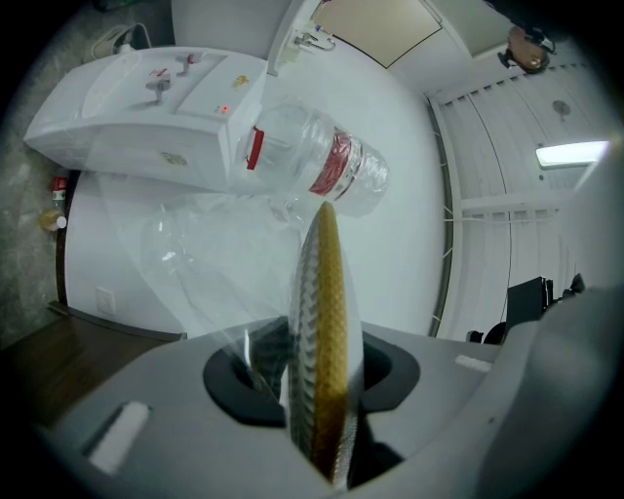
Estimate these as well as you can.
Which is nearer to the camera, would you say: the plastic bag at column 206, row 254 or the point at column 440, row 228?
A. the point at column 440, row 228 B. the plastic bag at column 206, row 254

B

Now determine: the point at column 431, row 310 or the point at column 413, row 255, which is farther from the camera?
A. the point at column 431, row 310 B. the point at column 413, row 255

A

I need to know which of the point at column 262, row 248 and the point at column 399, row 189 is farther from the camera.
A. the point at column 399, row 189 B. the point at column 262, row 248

A

